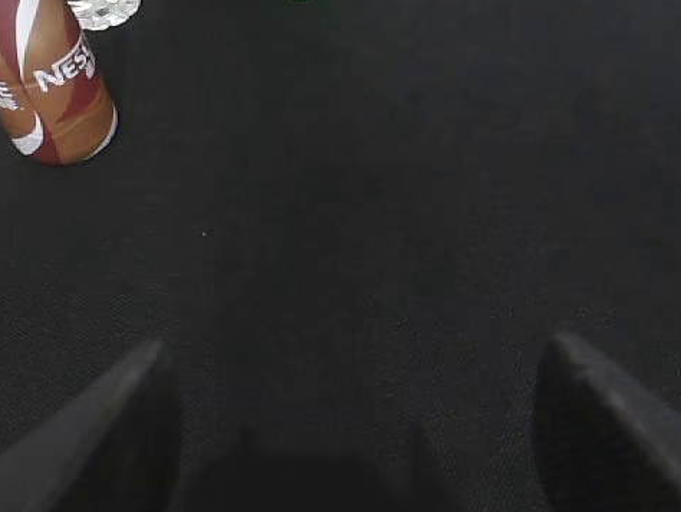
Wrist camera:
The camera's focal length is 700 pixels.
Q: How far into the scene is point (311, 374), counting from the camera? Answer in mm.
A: 298 mm
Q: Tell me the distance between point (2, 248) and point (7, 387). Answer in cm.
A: 7.5 cm
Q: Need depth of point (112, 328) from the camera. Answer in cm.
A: 31.3 cm
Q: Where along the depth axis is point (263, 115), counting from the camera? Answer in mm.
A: 390 mm
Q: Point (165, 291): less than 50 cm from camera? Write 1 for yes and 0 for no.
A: 1
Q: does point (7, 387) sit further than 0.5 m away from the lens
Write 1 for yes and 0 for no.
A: 0
